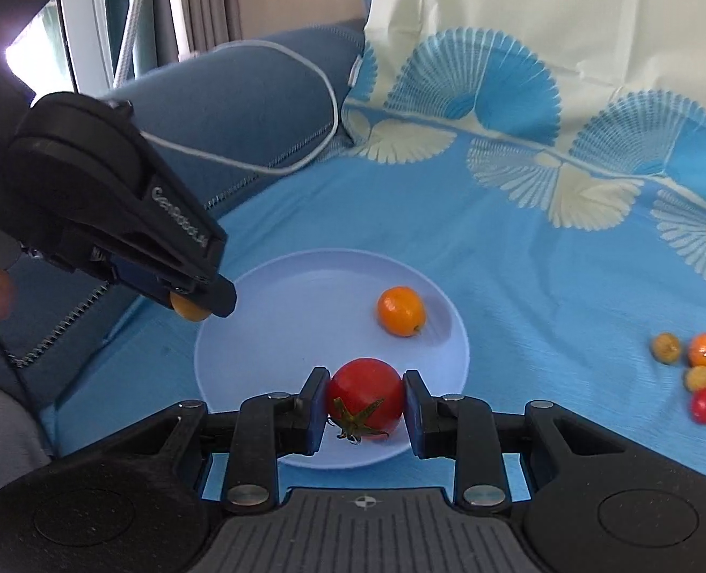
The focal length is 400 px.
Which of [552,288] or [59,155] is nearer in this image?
[59,155]

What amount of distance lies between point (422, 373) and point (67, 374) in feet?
0.909

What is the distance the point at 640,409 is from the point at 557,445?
25.5 centimetres

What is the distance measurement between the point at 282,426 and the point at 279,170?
1.339 feet

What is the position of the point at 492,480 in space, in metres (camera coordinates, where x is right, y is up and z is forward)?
(0.024, -0.034, 0.061)

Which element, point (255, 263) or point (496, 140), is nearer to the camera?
point (255, 263)

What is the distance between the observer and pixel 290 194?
1.445 ft

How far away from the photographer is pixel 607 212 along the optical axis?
41.5 centimetres

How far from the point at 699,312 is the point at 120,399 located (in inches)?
21.06

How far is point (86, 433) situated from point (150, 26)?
757mm

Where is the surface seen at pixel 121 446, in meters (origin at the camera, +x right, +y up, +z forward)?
(-0.049, -0.034, 0.070)

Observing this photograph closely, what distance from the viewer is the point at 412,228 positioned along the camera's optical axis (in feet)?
1.308

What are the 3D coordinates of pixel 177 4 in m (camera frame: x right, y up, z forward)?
(-0.340, 0.536, 0.572)

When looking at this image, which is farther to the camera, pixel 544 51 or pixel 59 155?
pixel 544 51

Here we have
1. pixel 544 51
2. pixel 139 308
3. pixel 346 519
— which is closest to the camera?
pixel 346 519

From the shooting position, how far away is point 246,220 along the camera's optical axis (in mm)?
409

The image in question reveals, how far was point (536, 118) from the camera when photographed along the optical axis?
0.476 m

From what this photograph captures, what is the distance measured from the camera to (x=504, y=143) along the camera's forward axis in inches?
20.24

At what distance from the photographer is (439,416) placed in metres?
0.096

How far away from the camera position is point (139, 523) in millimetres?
46

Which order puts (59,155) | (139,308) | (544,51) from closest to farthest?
1. (59,155)
2. (139,308)
3. (544,51)

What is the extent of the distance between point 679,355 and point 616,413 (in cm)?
10.3

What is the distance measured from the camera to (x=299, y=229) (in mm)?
405
